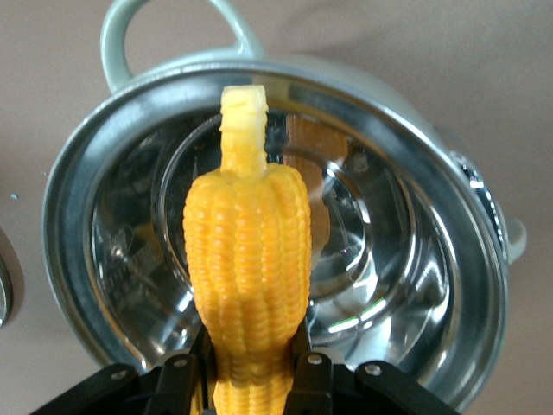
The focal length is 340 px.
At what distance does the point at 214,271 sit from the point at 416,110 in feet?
0.64

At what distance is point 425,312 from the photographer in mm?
189

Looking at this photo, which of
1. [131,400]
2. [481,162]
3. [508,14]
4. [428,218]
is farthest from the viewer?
[481,162]

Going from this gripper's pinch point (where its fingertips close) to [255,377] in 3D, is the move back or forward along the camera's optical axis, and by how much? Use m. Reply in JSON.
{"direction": "back", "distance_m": 0.029}

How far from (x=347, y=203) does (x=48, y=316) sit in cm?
42.2

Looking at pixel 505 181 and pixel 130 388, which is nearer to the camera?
pixel 130 388

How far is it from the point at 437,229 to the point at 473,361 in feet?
0.22

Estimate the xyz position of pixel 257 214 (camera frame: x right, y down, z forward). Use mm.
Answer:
(-8, 2, 118)

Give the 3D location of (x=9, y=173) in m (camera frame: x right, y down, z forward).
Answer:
(-0.291, -0.038, 0.358)

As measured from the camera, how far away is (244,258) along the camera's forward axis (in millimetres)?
120

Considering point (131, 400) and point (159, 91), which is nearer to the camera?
point (131, 400)

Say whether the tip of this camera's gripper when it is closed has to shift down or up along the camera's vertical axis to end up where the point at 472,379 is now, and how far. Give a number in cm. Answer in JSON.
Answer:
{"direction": "down", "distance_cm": 2.1}

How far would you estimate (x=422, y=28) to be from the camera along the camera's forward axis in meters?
0.22

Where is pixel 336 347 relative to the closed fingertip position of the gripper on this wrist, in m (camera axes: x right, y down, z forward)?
(0.055, 0.046, 0.089)

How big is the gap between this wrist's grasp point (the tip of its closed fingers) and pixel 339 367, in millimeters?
55

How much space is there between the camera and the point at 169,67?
0.455 ft

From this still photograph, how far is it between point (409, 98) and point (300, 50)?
0.285 ft

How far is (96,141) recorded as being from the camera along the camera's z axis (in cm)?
16.1

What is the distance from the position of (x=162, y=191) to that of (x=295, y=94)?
13.6 centimetres

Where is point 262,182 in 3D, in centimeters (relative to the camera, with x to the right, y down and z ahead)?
(-0.6, -1.0, 12.4)

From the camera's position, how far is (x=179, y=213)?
0.25 metres

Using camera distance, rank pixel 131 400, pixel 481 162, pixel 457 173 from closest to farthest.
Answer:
pixel 131 400, pixel 457 173, pixel 481 162

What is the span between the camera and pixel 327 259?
260 mm

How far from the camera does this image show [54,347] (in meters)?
0.45

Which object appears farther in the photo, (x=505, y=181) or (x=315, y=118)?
(x=505, y=181)

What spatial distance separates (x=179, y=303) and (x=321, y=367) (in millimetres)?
163

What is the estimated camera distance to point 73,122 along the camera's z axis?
315 millimetres
